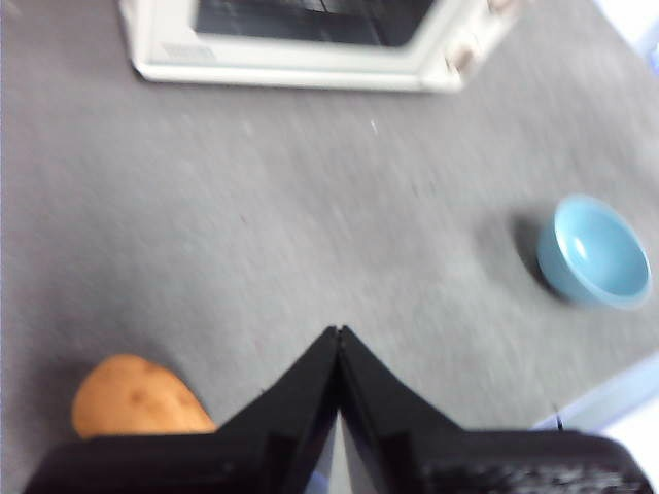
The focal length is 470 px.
Operator: Relative to where the hand is now, is the potato left or right?
Robot: left
Operator: Along the approach direction, how far is the potato past the fingertips?
Robot: ~11.1 cm
Operator: In the wrist-mounted camera's picture, how far above or below the tool's aim does the potato appear?
Robot: 9.8 cm down
